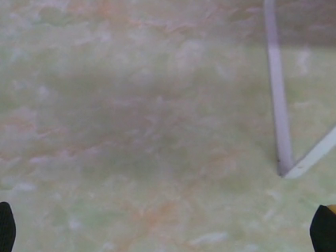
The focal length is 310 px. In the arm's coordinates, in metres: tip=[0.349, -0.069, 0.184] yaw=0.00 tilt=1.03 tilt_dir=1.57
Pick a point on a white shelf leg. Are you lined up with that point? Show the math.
White shelf leg: at (279, 71)
Going straight down, the gripper lands at: (163, 249)
Gap right in the picture ≈ 0.115 m
Gap up in the picture ≈ 0.164 m
Picture right, in the arm's axes = (cos(yaw), sin(yaw)) = (cos(0.00), sin(0.00)) = (1.000, 0.000)
Picture up, in the arm's axes = (-sin(yaw), cos(yaw)) = (0.000, 1.000)
Move = gap right × picture right + gap up × picture up = 0.115 × (1.000, 0.000) + 0.164 × (0.000, 1.000) = (0.115, 0.164) m
Target = tip + move = (0.349, -0.069) + (0.115, 0.164) = (0.464, 0.095) m
Distance to move = √(0.115² + 0.164²) = 0.200 m
Lined up (within 0.02 m)? 0.200 ≥ 0.02, so no
